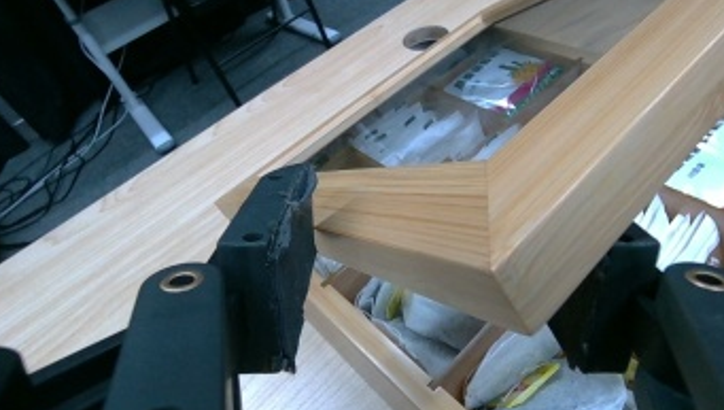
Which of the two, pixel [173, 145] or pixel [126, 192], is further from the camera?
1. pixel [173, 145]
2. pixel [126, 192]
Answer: 1
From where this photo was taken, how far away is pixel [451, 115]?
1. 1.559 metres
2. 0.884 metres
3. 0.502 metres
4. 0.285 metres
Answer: 4
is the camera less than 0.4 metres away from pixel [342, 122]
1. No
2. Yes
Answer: 2
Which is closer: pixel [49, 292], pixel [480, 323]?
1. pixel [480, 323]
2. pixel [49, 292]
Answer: 1
